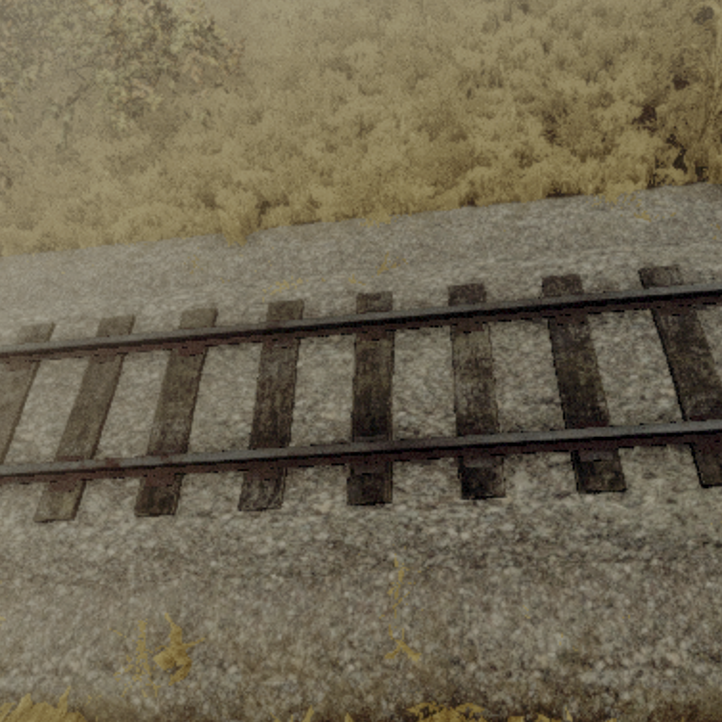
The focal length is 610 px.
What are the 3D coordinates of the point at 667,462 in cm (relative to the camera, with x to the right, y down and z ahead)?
(274, 90, 528)

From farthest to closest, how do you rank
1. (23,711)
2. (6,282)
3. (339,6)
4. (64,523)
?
(339,6) → (6,282) → (64,523) → (23,711)

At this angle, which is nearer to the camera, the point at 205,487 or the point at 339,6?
the point at 205,487

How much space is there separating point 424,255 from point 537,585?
13.2 feet

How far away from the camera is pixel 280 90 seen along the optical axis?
10.3 meters

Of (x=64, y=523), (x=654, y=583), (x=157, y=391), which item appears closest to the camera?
(x=654, y=583)

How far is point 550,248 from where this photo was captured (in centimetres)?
712

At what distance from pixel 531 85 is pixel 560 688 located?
814 cm

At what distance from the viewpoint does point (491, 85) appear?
32.9 feet

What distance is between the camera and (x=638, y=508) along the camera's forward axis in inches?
201

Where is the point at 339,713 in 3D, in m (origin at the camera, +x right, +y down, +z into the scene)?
(-0.16, 2.86, 4.98)

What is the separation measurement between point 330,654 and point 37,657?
8.70 ft

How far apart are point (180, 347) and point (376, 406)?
2429mm

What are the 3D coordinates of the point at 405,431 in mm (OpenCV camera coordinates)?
(447, 692, 5959)

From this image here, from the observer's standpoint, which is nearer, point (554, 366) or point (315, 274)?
point (554, 366)

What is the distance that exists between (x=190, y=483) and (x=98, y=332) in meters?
2.47

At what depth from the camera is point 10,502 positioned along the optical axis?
20.9 ft

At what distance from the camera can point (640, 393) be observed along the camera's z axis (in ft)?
18.7

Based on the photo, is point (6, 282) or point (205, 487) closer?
point (205, 487)

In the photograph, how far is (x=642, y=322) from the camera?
6.13 metres

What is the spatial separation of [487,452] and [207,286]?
4.16m

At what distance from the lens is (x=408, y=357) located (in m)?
6.45

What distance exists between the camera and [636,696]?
4.56 meters
